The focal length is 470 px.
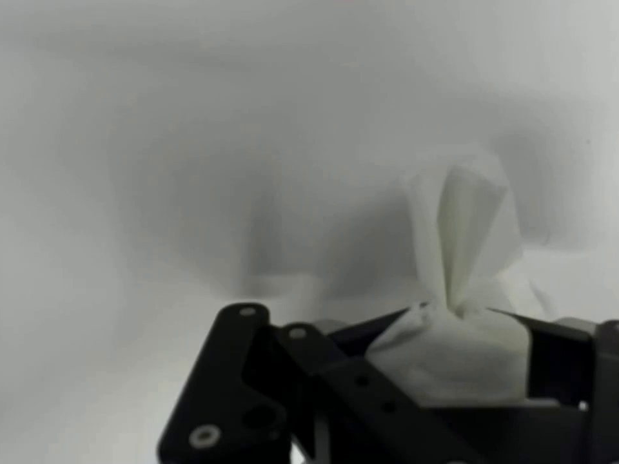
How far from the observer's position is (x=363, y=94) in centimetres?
16.3

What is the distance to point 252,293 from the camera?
0.171m

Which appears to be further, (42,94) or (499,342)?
(42,94)

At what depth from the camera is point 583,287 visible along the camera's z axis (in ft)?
0.596

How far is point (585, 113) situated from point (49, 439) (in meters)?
0.227

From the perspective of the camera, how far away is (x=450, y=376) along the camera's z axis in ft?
0.303

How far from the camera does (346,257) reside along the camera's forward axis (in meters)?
0.172

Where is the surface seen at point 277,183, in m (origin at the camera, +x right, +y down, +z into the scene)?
(-0.011, -0.017, 0.165)

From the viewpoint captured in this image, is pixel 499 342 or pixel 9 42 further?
pixel 9 42

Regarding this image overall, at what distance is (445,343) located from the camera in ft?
0.372

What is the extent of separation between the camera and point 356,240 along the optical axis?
17.1cm

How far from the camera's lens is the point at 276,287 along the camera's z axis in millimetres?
171

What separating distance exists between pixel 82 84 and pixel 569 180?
0.568 feet

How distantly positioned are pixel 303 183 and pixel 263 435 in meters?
0.096

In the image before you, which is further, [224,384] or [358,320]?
[358,320]

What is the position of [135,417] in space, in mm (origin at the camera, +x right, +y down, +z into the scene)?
(-62, 67, 175)

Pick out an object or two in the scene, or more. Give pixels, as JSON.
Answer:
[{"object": "white napkin", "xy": [466, 367]}]

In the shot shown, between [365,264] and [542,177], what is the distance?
75 millimetres
